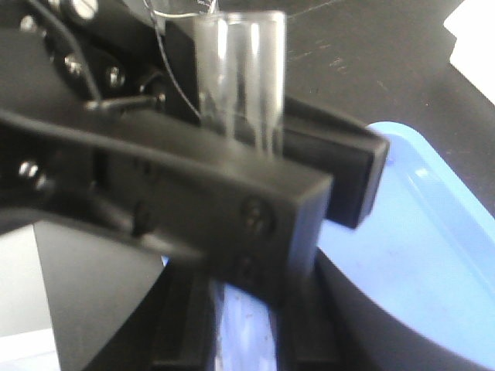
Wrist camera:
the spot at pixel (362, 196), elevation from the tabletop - 241mm
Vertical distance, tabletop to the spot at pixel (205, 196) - 276mm
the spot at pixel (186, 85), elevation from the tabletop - 244mm
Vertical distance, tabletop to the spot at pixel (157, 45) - 251mm
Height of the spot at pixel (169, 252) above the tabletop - 264mm
